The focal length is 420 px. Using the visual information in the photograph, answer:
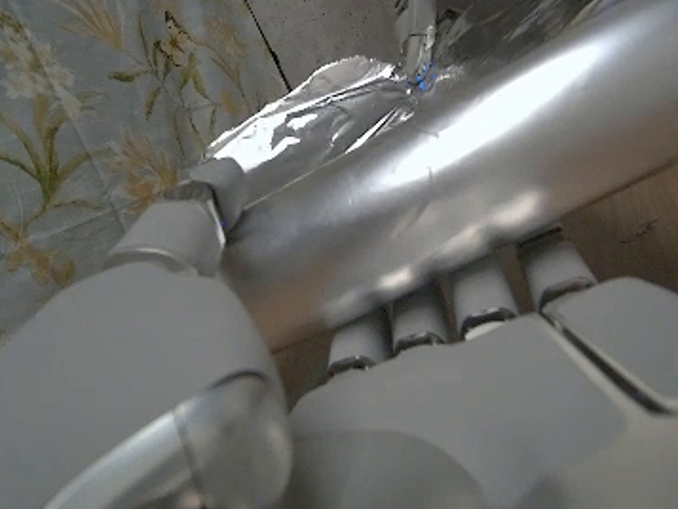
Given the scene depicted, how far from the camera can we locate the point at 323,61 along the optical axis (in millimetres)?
885

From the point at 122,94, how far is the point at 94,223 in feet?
0.54

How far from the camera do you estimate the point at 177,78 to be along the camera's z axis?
611 millimetres

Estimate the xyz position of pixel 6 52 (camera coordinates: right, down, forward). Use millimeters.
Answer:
(-320, -180, 422)

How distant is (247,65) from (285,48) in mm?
182

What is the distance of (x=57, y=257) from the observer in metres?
0.43

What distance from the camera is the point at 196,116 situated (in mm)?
625

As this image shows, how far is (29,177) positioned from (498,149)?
0.46m

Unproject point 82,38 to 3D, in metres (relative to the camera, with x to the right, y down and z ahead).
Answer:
(-0.294, -0.229, 0.497)

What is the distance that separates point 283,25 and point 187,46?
319 millimetres

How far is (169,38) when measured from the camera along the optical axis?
0.62 meters

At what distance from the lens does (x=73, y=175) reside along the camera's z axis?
1.482 feet

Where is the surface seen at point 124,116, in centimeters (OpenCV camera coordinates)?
(-25.8, -15.3, 52.1)

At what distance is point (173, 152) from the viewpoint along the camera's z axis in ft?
1.88

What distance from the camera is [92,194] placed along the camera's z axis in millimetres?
466

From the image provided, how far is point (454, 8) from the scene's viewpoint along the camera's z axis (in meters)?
0.36
